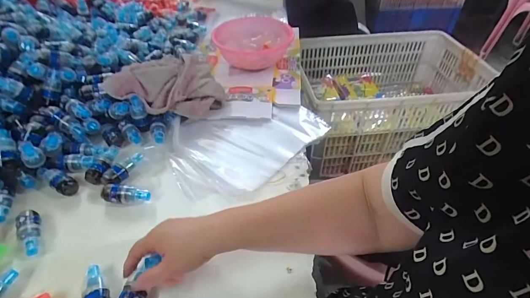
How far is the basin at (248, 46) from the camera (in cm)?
87.7
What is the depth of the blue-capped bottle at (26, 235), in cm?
46.4
